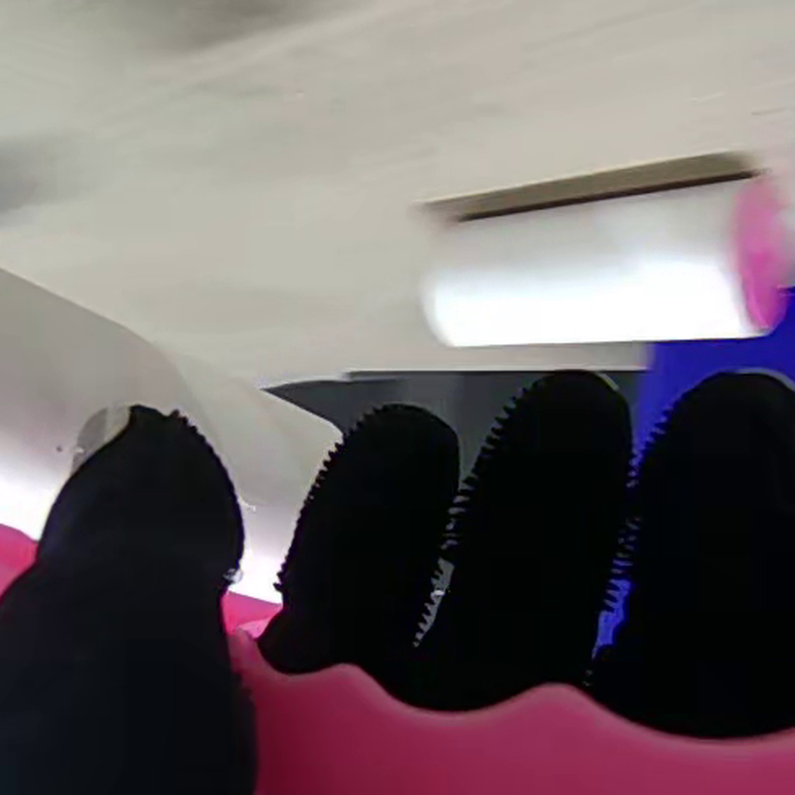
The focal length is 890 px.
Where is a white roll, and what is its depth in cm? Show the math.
Location: (649, 265)
Edge pixels: (425, 300), (785, 252)
Span in pixels = √((785 − 425)² + (300 − 252)²) = 363 px
Physical span ≈ 10.9 cm
Distance = focal length × physical span / span in pixels = 890 × 10.9 / 363 = 26.7 cm
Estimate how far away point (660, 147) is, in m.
0.236
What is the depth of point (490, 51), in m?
0.201
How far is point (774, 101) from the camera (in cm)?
20.5
